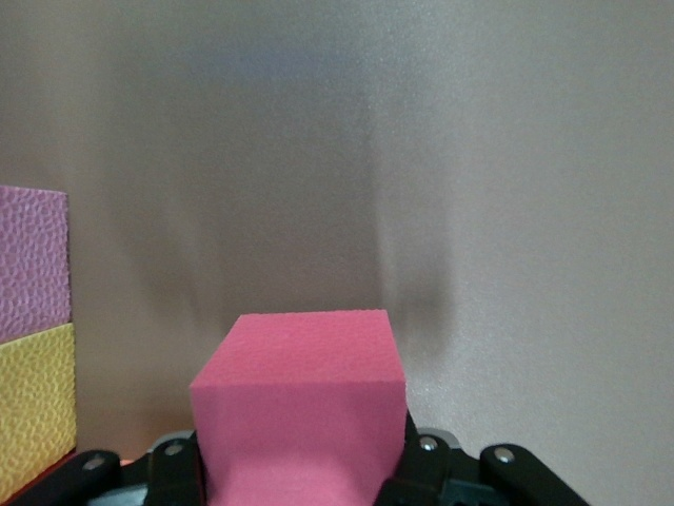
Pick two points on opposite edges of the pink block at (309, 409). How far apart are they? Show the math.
Actual size ≈ 5.5 cm
Edges: (193, 413), (405, 406)
Apparent size = sqrt((405 - 193)^2 + (413 - 406)^2) = 212 px
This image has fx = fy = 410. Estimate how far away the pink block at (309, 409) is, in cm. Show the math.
Depth = focal length * actual size / apparent size = 410 * 5.5 / 212 = 10.6 cm
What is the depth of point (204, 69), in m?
0.175
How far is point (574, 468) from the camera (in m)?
0.176
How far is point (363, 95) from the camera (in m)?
0.172
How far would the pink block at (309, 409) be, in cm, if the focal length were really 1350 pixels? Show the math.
Depth = focal length * actual size / apparent size = 1350 * 5.5 / 212 = 35.0 cm
